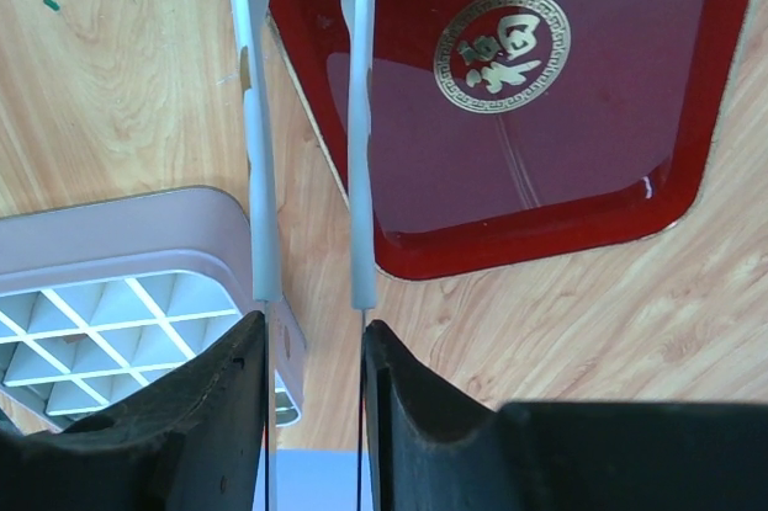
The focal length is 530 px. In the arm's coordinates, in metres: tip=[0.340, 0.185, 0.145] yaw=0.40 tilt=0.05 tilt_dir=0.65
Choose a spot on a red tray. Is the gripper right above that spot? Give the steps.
Red tray: at (554, 67)
Going straight down, the gripper lands at: (311, 84)
Offset right in the image ≈ 0.104 m
Offset up in the image ≈ 0.006 m
Image right, in the arm's axes = (cos(yaw), sin(yaw)) = (cos(0.40), sin(0.40)) = (0.921, 0.389)
Image up, in the arm's axes = (-sin(yaw), cos(yaw)) = (-0.389, 0.921)
Move = offset right * image right + offset up * image up = 0.104 * (0.921, 0.389) + 0.006 * (-0.389, 0.921) = (0.093, 0.046) m
Target = tip + move = (0.340, 0.185) + (0.093, 0.046) = (0.433, 0.231) m
Length of the move = sqrt(0.093^2 + 0.046^2) = 0.104 m
Lined up (within 0.02 m)? 0.104 >= 0.02, so no
